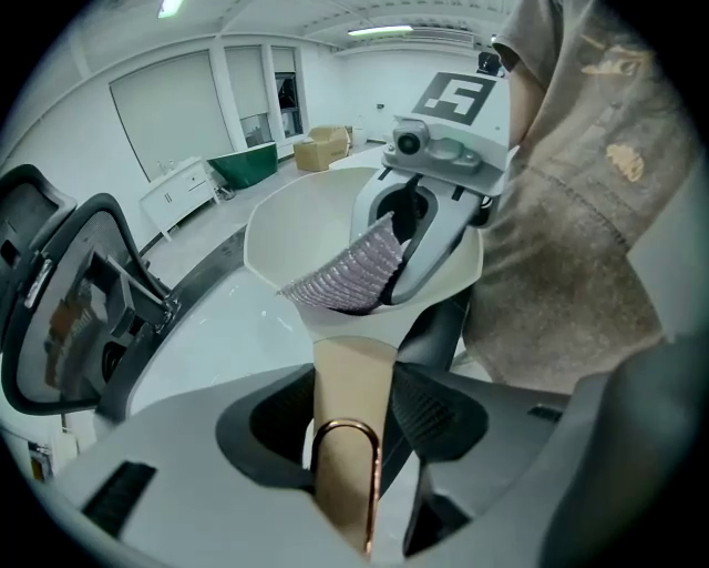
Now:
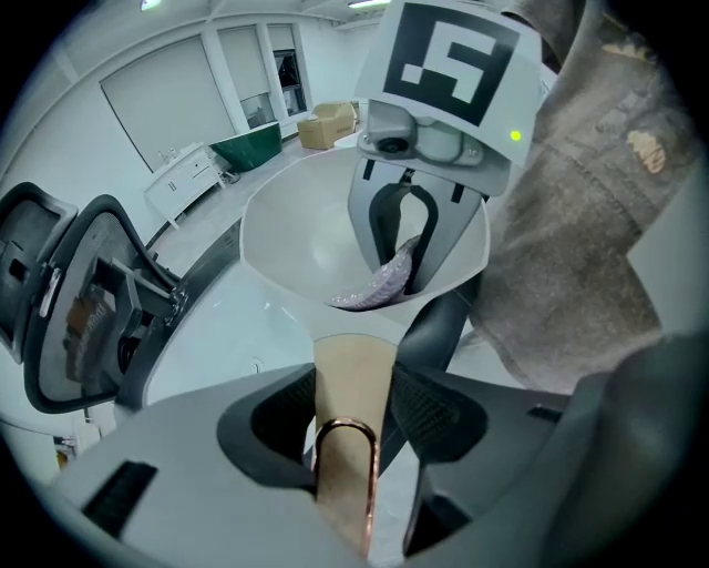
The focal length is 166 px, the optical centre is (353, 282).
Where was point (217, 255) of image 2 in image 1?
[214, 265]
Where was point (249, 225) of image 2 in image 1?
[255, 232]
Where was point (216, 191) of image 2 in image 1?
[211, 206]
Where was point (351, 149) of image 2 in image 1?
[350, 168]
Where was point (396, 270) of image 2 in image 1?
moved
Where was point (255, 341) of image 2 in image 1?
[248, 353]
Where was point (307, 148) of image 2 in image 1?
[302, 169]
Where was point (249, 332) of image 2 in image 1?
[243, 344]
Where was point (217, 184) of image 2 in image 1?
[212, 200]
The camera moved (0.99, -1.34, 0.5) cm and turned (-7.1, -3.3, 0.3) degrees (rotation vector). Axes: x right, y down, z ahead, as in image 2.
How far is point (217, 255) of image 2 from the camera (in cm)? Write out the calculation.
In image 1: (214, 265)
Lens distortion: too large to triangulate
Depth ~ 30.1 cm
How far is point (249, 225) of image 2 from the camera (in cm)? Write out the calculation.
In image 1: (255, 232)
Lens distortion: too large to triangulate
Depth ~ 18.1 cm
